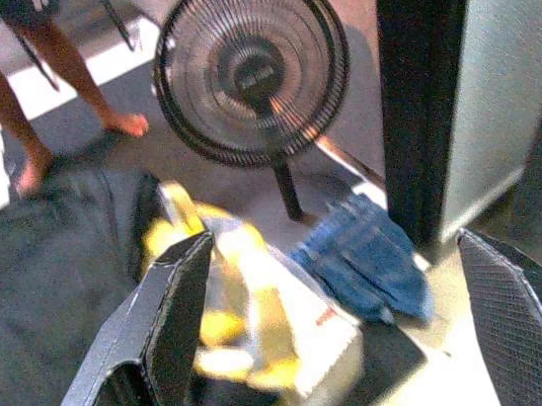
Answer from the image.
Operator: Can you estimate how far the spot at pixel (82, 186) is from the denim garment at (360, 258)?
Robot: Looks like 653 millimeters.
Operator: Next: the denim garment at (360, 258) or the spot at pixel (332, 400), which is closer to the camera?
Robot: The spot at pixel (332, 400), by the look of it.
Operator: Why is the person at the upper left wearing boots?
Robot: The person at the upper left isn't wearing boots; their feet are bare.
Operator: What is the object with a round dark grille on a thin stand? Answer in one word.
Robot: Fan
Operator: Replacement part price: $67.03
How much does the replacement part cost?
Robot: $67.03
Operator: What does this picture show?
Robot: A gripper reaches over a pile of dark, yellow and blue cloth, with a fan and a person's bare legs in the background.
